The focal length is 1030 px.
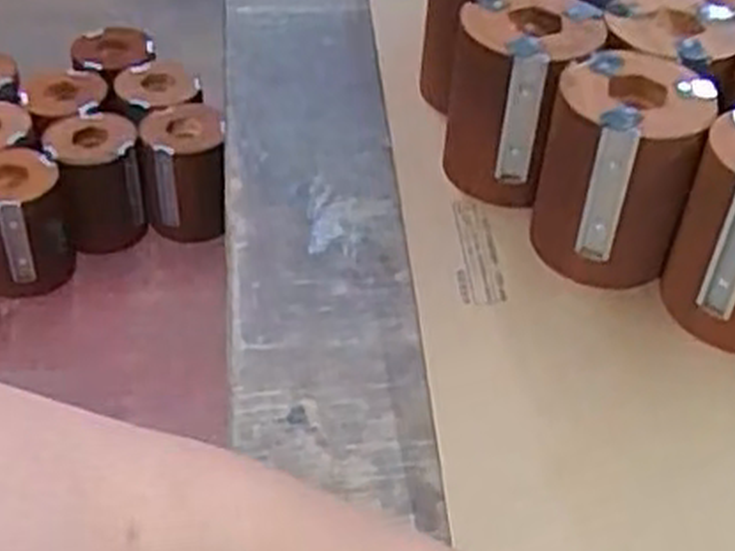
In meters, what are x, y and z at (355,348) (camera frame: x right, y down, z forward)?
(-0.006, 0.038, 0.537)

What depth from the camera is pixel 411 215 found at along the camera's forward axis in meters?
0.610

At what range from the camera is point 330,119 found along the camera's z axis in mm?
682

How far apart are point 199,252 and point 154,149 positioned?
3.89 inches

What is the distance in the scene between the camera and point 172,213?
2.997ft

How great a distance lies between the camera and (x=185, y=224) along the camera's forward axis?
36.10 inches

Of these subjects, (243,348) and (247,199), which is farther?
(247,199)

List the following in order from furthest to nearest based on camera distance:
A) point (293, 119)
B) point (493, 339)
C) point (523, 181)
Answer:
point (293, 119)
point (523, 181)
point (493, 339)

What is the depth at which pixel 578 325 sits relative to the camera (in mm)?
536

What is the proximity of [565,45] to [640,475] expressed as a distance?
0.231 metres

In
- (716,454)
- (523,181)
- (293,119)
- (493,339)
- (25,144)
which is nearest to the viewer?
(716,454)

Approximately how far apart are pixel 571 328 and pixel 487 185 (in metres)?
0.113

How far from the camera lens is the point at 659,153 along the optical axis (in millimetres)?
498

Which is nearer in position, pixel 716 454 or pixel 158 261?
pixel 716 454

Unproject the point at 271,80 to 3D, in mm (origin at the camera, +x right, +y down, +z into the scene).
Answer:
(-65, -132, 702)

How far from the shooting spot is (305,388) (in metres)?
0.513

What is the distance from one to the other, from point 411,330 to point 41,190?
412 millimetres

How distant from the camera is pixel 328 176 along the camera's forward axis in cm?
64.1

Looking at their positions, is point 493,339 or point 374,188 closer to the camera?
point 493,339

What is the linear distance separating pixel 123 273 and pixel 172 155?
11.9 cm

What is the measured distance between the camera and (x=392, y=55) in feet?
2.344

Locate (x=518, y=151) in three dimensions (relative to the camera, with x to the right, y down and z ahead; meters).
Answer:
(0.085, -0.070, 0.580)

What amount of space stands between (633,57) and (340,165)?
19.4 centimetres
